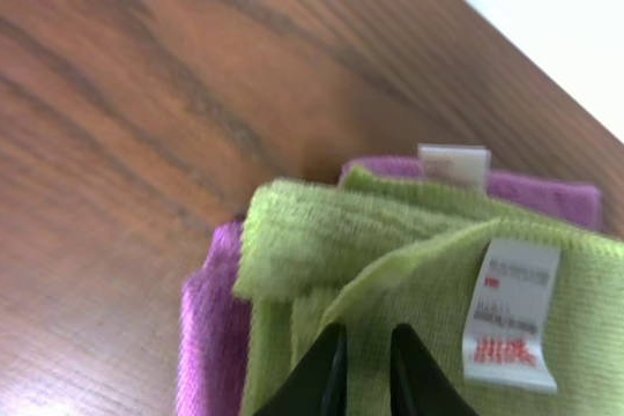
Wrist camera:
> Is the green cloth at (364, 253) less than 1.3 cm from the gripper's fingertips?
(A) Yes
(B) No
B
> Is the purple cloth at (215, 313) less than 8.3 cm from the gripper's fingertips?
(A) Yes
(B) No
A
